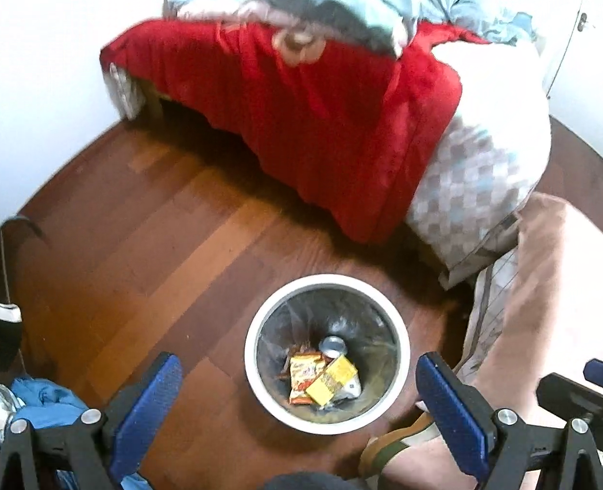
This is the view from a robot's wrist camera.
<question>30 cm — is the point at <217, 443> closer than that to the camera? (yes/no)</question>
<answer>No</answer>
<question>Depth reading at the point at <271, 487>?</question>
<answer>Roughly 20.9 cm</answer>
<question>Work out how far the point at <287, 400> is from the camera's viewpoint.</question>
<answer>Roughly 50.7 cm</answer>
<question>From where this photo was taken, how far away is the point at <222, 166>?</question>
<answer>Roughly 102.3 cm</answer>
